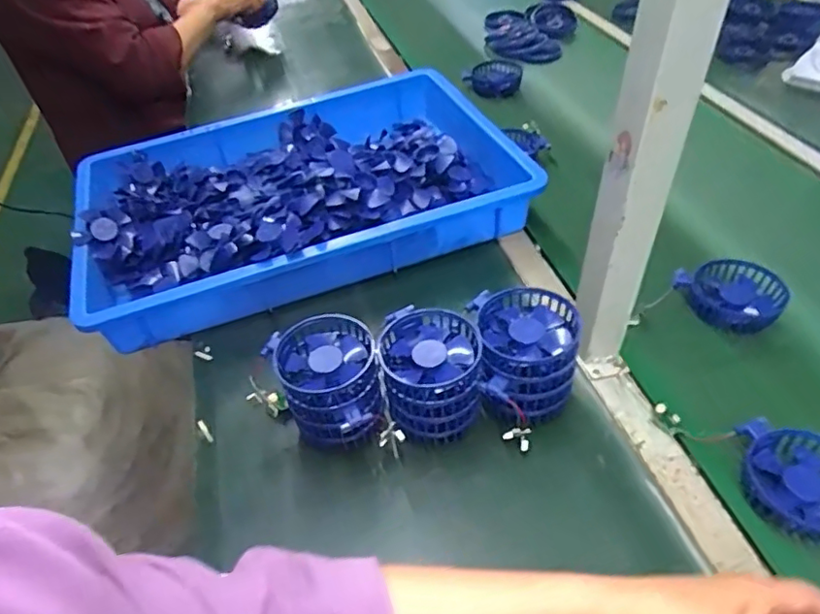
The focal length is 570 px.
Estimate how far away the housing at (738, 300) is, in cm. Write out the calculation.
Edge pixels: (673, 276), (785, 309)
Physical size ≈ 12.8 cm
Size in the image = √((785 − 673)² + (309 − 276)²) = 117 px
Distance = focal length × physical size ÷ size in the image = 570 × 12.8 ÷ 117 = 62.4 cm
